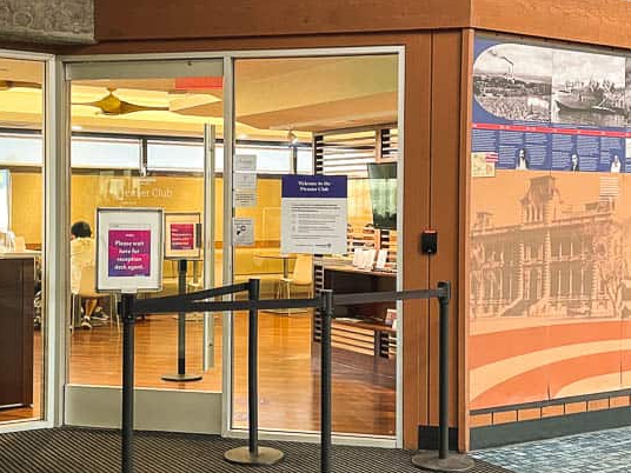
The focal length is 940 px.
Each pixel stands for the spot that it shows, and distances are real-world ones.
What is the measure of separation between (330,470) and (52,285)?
2430 mm

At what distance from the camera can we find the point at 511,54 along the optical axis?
5.78 meters

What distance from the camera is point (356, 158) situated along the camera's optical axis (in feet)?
18.8

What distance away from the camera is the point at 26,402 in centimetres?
643

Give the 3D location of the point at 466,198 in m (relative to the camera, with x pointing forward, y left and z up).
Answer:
(5.58, -0.89, 0.23)

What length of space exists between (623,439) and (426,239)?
1862mm

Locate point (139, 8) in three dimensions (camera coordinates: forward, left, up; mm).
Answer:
(5805, 1093, 1413)

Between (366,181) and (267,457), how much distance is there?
5.74 ft

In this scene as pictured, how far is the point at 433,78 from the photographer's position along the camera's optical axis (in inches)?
222

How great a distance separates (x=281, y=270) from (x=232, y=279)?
1.06 ft

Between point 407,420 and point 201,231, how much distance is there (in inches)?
68.0

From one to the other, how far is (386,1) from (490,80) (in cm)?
78

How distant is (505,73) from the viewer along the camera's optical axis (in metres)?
5.76

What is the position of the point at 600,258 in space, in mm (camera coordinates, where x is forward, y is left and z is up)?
(6230, -1874, -144)

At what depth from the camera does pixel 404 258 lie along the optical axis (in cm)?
569

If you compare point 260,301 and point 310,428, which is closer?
point 260,301

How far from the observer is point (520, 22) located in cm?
575

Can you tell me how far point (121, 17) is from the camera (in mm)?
5819

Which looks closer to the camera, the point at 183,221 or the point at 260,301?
the point at 260,301

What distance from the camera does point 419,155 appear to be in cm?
565
